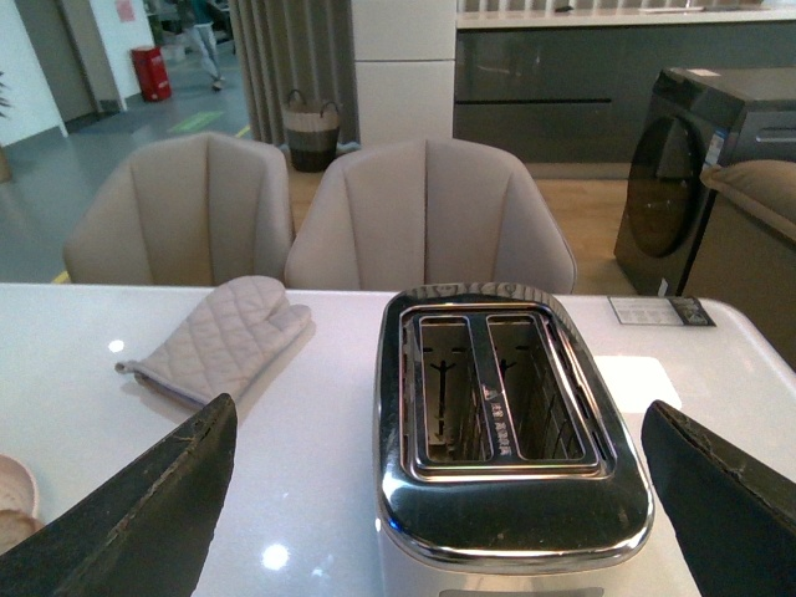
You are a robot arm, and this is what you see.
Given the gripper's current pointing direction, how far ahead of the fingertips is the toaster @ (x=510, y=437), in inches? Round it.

Around 6 in to go.

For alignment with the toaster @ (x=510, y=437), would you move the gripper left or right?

For the toaster @ (x=510, y=437), it's right.

